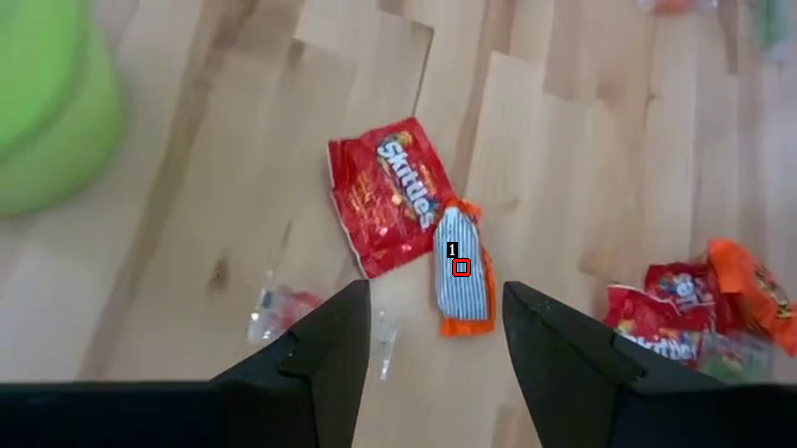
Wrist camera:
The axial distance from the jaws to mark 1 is 112 mm.
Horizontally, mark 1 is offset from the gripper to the right.
